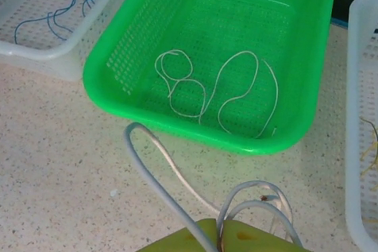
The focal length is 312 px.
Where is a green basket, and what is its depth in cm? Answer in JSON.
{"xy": [113, 59], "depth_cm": 38.7}
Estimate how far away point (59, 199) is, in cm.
37.5
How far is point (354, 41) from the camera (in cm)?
37.7
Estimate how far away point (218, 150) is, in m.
0.413
